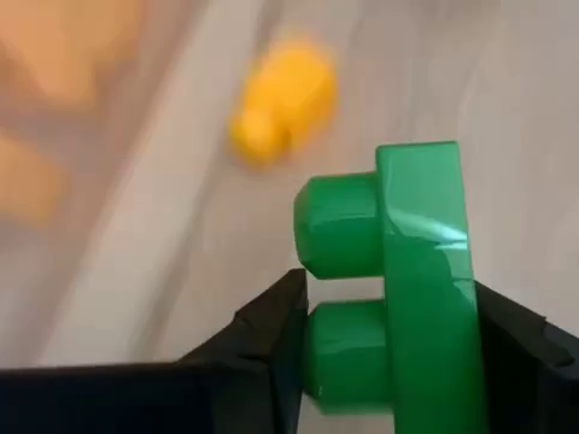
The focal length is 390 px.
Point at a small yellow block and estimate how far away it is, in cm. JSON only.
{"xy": [12, 181], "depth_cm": 16.5}
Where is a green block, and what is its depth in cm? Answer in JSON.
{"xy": [392, 350], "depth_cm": 8.2}
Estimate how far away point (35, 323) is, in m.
0.168
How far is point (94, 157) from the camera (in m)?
0.193
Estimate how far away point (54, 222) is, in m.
0.182
